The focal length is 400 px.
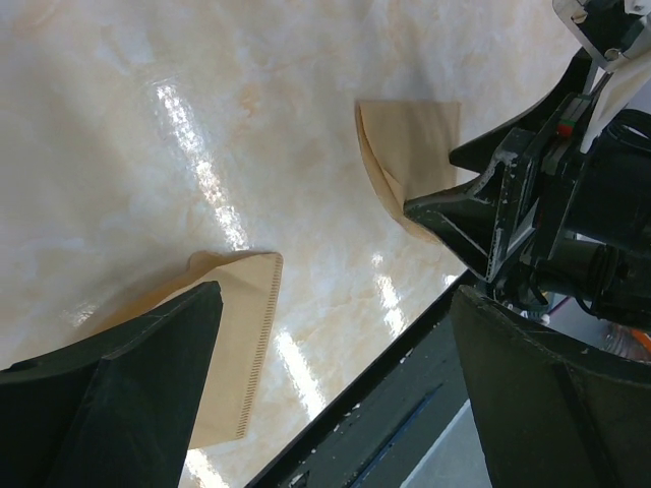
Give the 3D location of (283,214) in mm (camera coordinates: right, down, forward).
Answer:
(-27, -18, 229)

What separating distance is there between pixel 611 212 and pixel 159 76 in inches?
8.87

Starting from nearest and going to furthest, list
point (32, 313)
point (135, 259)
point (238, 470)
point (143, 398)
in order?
1. point (143, 398)
2. point (32, 313)
3. point (135, 259)
4. point (238, 470)

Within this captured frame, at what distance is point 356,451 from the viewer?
310 millimetres

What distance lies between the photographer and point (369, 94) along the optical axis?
25.4 centimetres

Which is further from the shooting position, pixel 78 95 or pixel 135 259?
pixel 135 259

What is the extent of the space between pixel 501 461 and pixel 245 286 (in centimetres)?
14.6

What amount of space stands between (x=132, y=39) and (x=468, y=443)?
467mm

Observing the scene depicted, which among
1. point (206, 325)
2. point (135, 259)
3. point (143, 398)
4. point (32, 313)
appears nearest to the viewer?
point (143, 398)

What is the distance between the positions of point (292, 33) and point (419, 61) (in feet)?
0.354

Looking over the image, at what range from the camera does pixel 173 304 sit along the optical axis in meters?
0.119

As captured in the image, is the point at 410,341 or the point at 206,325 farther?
the point at 410,341

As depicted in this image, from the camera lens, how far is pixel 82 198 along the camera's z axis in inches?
6.43

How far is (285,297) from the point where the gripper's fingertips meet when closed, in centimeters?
9.7

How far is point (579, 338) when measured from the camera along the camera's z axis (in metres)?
0.612

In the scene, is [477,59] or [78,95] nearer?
[78,95]

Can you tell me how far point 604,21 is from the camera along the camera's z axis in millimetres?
154

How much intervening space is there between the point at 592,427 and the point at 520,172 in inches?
5.44

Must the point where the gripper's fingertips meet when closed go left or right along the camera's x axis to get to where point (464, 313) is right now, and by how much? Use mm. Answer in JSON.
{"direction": "right", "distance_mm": 44}

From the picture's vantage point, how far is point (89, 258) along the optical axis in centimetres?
16.9

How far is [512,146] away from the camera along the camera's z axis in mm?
180

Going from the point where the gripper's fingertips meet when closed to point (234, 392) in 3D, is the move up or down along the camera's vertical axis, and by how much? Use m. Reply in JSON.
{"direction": "down", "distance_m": 0.065}

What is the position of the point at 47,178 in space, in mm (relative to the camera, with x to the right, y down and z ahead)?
(-111, -26, 154)

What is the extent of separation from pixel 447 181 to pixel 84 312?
265mm

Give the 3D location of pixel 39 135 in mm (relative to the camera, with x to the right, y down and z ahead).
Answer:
(-111, -42, 150)

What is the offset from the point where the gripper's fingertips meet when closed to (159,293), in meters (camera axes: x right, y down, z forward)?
(-0.081, 0.004, 0.036)

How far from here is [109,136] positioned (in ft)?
0.542
